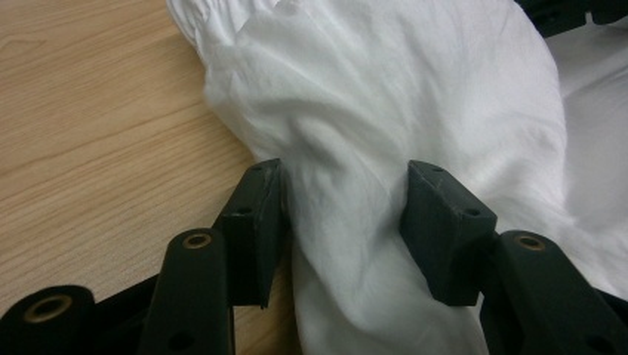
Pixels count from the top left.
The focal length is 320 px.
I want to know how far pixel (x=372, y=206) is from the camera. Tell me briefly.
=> Looks like 9.1 cm.
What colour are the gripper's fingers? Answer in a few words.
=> Black or very dark
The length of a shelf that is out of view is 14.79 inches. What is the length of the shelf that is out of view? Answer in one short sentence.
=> The shelf is 14.79 inches long.
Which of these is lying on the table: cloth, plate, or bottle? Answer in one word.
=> Cloth
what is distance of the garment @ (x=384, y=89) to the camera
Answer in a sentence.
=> The camera is 11.0 cm from the garment @ (x=384, y=89).
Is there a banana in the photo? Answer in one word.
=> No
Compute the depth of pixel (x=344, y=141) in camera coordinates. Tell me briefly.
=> Approximately 9.9 cm.
